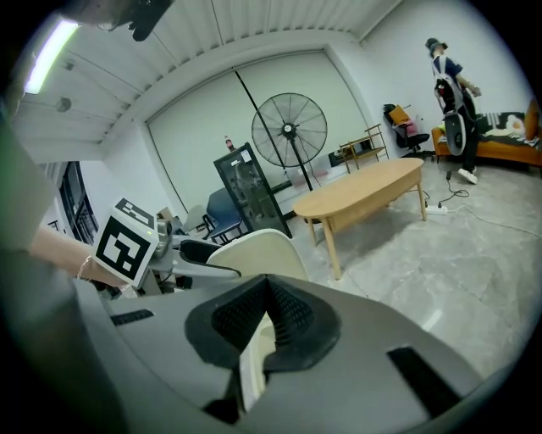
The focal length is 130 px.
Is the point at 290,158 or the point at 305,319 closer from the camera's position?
the point at 305,319

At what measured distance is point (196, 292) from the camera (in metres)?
0.077

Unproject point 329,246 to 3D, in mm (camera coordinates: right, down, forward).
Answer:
(320, 169, 641)

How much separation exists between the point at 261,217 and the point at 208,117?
1.741 meters

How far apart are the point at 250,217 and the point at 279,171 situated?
96.8 centimetres

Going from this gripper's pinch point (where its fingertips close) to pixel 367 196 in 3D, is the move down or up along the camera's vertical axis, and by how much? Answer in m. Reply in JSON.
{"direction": "up", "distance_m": 0.137}

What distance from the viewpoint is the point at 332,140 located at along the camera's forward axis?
1.749 m

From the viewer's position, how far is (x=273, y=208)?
4.162ft

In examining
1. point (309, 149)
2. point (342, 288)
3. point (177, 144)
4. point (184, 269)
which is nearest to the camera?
point (184, 269)

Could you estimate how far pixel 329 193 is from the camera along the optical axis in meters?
0.757

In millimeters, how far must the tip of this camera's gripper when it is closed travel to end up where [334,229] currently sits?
591

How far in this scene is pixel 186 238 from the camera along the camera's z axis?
0.203 meters

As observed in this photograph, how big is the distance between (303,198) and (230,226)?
0.770 meters

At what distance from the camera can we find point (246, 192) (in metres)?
1.216

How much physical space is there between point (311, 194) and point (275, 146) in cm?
70.2

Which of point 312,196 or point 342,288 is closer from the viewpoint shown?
point 342,288

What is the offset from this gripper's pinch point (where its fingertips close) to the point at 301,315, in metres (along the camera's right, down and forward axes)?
(0.028, 0.013, -0.036)

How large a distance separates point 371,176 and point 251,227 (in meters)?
1.118

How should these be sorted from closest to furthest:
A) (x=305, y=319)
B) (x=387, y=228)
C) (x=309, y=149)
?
(x=305, y=319) < (x=387, y=228) < (x=309, y=149)

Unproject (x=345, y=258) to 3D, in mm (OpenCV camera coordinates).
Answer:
(528, 303, 793)

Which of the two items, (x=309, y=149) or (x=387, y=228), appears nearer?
(x=387, y=228)

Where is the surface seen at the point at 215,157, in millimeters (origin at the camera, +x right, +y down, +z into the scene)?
(-806, -863, 1746)

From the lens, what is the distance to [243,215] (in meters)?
1.279

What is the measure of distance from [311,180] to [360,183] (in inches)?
38.49

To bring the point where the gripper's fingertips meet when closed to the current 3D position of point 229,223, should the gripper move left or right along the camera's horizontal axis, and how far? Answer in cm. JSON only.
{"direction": "left", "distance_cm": 43.0}

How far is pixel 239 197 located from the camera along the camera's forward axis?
4.013 ft

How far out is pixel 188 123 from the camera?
1552mm
